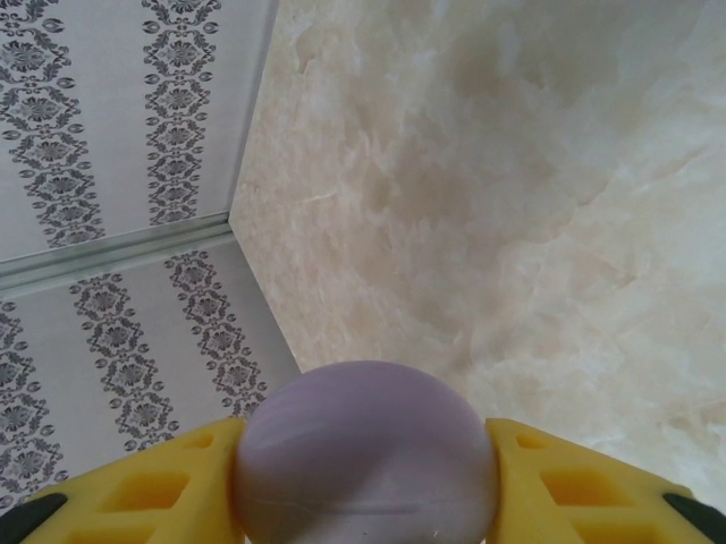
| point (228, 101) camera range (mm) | 533 |
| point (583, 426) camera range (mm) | 268 |
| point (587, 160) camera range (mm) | 219 |
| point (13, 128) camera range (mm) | 432 |
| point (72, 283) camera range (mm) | 641 |
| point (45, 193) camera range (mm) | 525 |
